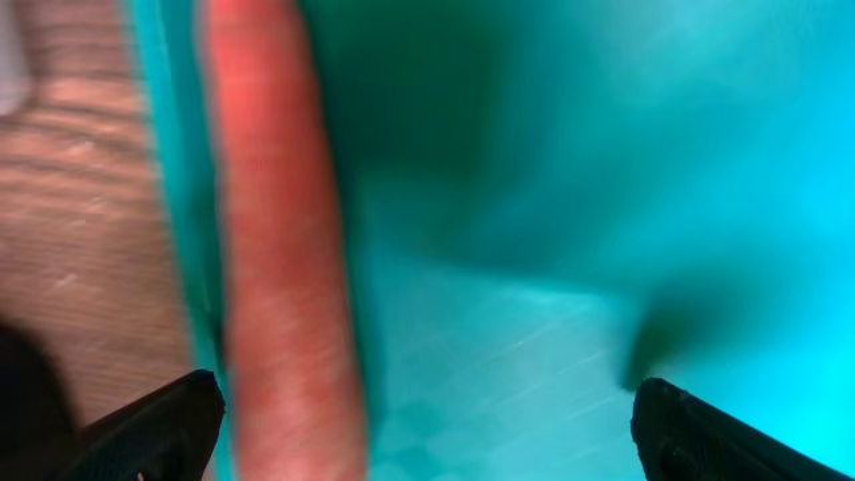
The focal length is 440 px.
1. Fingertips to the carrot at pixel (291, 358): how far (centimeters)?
3.0 cm.
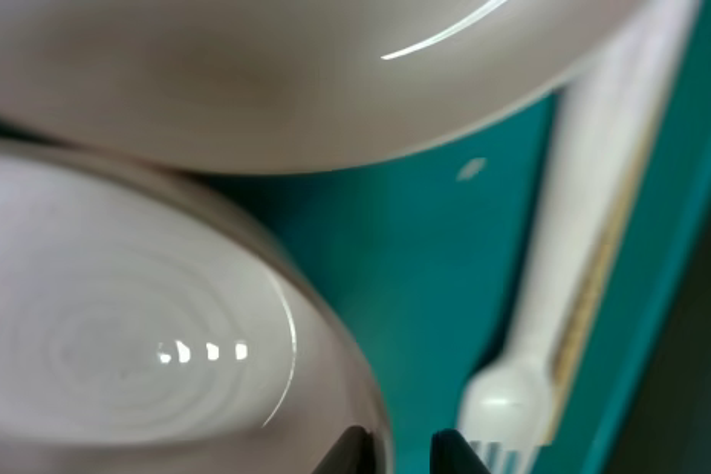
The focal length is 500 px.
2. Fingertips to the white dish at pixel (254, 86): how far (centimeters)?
8.1 cm.
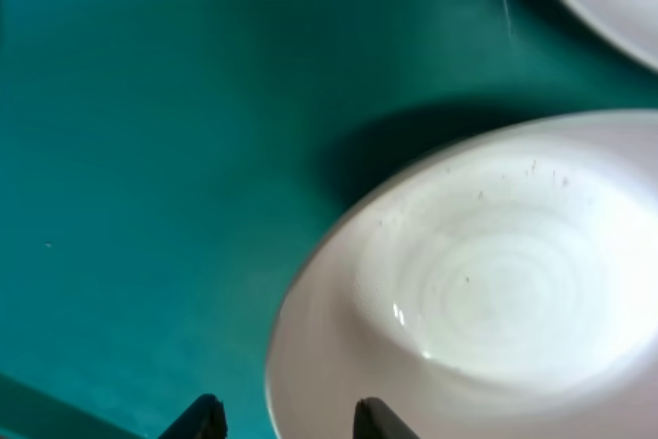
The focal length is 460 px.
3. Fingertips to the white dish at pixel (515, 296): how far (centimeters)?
7.5 cm.
